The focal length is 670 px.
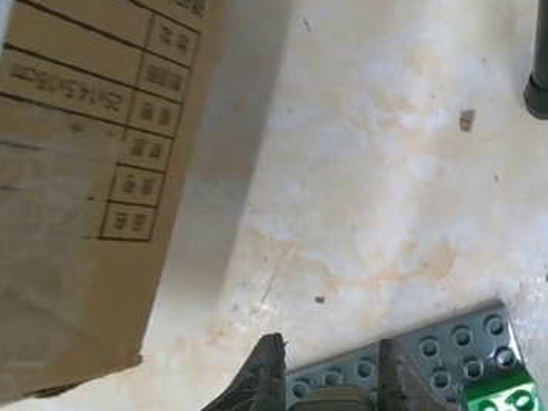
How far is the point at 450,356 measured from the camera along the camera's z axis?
0.981 feet

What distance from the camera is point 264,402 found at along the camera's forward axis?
103mm

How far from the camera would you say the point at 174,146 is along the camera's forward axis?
23.6cm

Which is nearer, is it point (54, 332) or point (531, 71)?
point (54, 332)

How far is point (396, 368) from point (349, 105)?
8.40 inches

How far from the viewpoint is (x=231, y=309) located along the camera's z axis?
12.84 inches

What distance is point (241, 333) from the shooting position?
326 mm

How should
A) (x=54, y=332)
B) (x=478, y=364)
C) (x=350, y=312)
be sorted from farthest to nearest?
(x=350, y=312)
(x=478, y=364)
(x=54, y=332)

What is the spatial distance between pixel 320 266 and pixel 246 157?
0.062m

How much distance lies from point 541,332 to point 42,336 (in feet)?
0.716

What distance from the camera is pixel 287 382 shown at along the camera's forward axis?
109 millimetres

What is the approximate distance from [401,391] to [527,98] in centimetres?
22.3

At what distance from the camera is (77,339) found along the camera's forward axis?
0.736 feet

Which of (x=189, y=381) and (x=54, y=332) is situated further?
(x=189, y=381)

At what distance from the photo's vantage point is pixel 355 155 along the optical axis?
0.314 meters

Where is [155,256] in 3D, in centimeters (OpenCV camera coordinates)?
(-4.1, 1.9, 24.5)

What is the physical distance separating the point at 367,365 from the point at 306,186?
90 millimetres

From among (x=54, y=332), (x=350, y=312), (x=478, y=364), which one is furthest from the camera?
(x=350, y=312)

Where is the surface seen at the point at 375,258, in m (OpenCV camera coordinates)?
(0.049, 0.025, 0.313)

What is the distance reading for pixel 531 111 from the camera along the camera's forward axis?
29.4cm

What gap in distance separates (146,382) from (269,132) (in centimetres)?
13.8

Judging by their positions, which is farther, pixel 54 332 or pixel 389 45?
pixel 389 45

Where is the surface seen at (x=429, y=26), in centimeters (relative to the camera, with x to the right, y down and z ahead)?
(7.2, -8.2, 30.6)
